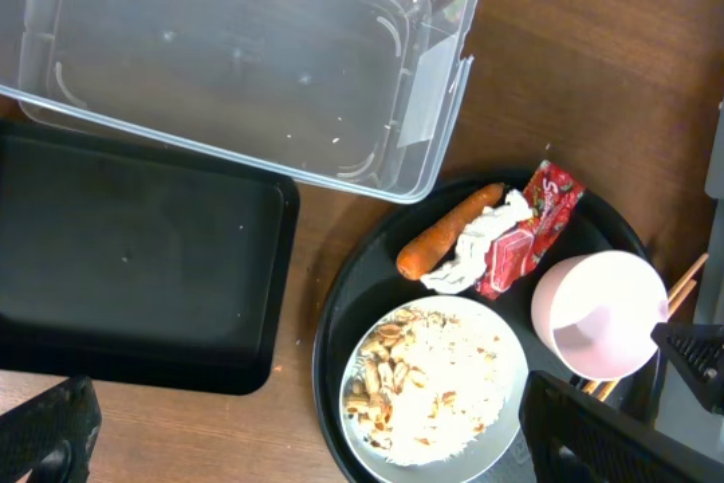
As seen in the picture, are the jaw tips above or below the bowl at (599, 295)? In the picture, the jaw tips are below the bowl at (599, 295).
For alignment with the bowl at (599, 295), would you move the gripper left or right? Hmm, right.
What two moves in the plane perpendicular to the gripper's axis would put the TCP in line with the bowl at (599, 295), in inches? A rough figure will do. You'd move 11 inches right and 6 inches down.
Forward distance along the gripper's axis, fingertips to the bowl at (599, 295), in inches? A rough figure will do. I'd say 12 inches.
